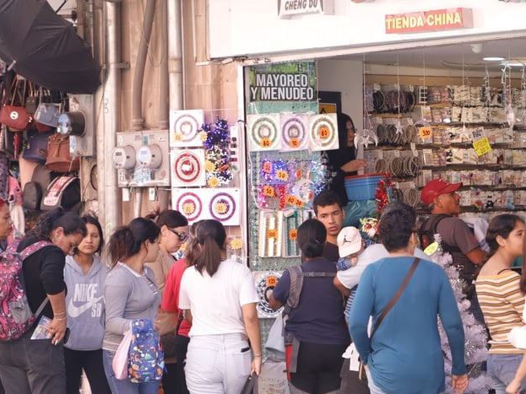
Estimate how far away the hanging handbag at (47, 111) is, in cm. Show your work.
Edges: (47, 89), (47, 129)
True span ≈ 37.4 cm
Span in the image = 129 − 89 = 40 px
Focal length ≈ 1340 px
Depth = focal length × true span ÷ span in the image = 1340 × 37.4 ÷ 40 = 1252.9 cm
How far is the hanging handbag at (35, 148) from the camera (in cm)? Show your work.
Edges: (37, 132), (37, 163)
True span ≈ 29.8 cm
Span in the image = 163 − 132 = 31 px
Depth = focal length × true span ÷ span in the image = 1340 × 29.8 ÷ 31 = 1288.1 cm
